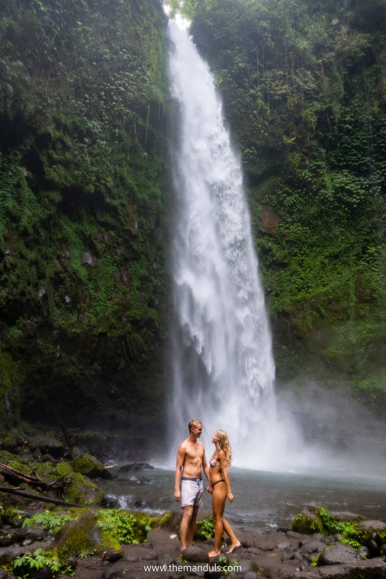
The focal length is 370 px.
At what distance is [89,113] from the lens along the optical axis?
13758 millimetres

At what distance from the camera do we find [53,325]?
11406 millimetres

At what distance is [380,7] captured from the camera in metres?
17.5

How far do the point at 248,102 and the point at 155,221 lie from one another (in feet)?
26.1

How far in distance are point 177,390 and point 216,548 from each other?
10.1 meters

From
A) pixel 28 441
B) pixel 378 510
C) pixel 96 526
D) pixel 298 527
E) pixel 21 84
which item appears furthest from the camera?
pixel 21 84

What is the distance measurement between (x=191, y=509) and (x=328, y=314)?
40.6 ft

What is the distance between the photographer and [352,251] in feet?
50.0

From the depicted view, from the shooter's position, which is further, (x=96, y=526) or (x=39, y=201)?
(x=39, y=201)

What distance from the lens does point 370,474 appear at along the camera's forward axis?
10992mm

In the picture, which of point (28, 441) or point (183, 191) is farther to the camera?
point (183, 191)

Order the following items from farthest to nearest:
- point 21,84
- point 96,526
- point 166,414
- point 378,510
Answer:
1. point 166,414
2. point 21,84
3. point 378,510
4. point 96,526

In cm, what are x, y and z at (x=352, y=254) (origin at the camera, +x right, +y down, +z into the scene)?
(650, -141, 1523)

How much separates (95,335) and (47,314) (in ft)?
5.92

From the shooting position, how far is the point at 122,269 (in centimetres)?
1387

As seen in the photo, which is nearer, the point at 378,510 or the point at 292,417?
the point at 378,510

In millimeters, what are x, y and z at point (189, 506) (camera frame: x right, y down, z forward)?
(-39, 2139, 3689)

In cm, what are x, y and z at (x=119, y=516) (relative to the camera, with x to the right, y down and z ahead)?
(-90, 281, 462)

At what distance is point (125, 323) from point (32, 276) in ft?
11.8

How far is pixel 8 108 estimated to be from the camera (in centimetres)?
1071

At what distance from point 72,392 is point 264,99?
15607 mm

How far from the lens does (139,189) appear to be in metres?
14.8

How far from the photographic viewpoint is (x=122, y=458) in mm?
12102
